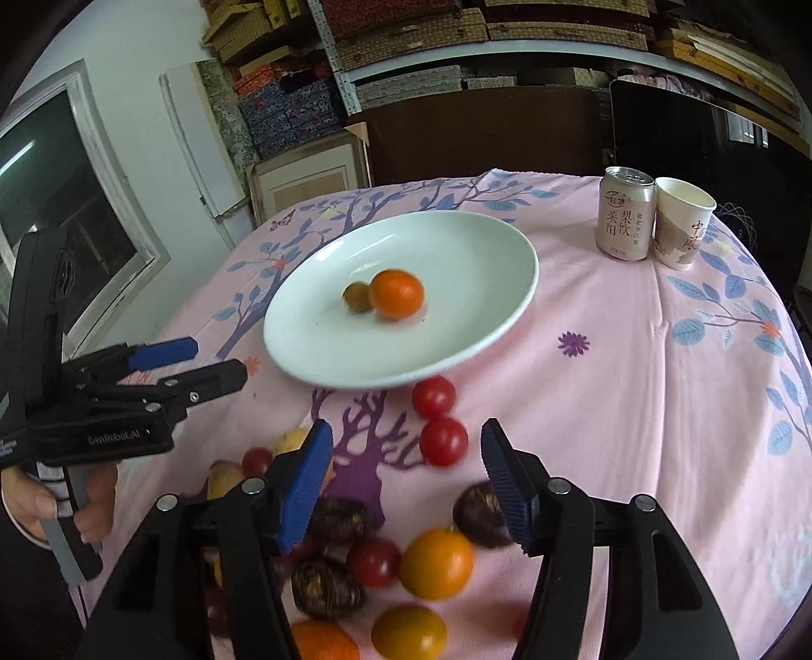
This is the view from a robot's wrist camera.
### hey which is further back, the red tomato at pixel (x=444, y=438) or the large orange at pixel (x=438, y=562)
The red tomato is the more distant one.

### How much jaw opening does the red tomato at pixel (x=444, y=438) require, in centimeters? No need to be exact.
Maybe 3 cm.

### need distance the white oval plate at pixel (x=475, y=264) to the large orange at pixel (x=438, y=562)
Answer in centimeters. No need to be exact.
Straight line: 26 cm.

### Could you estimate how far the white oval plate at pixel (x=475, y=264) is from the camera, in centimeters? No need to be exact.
30 cm from the camera.

